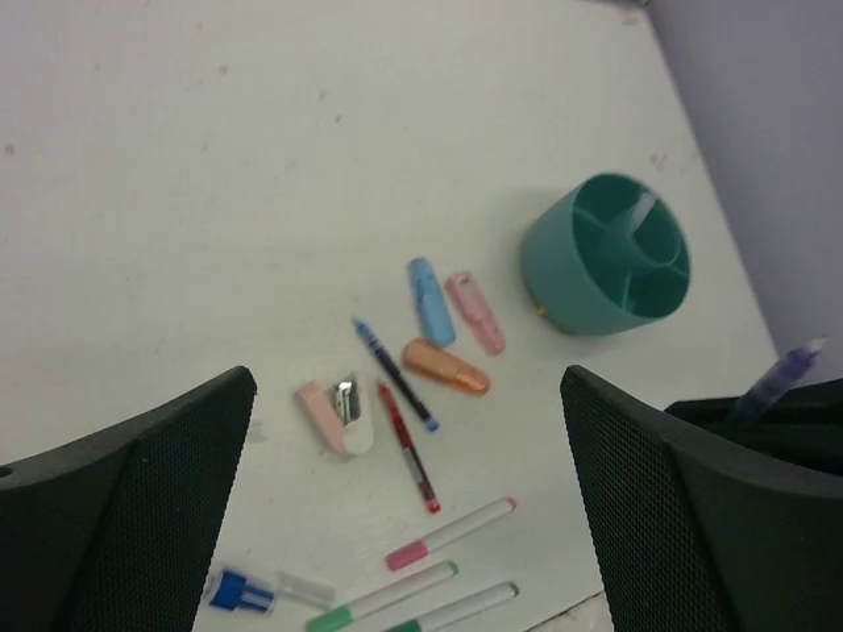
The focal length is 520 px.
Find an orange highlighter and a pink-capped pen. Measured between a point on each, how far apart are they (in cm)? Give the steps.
Orange highlighter: at (426, 358), depth: about 44.9 cm
Pink-capped pen: at (461, 283), depth: about 48.6 cm
Gap across the image: about 7.6 cm
Depth gap = 48.6 - 44.9 = 3.7 cm
Total distance = sqrt(gap across the image^2 + depth gap^2) = sqrt(7.6^2 + 3.7^2) = 8.5 cm
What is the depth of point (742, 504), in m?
0.07
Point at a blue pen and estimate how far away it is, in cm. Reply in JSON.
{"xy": [364, 332], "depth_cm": 44.2}
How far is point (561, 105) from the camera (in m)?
0.63
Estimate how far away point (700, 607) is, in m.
0.08
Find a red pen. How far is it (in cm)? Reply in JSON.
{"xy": [405, 440], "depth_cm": 42.8}
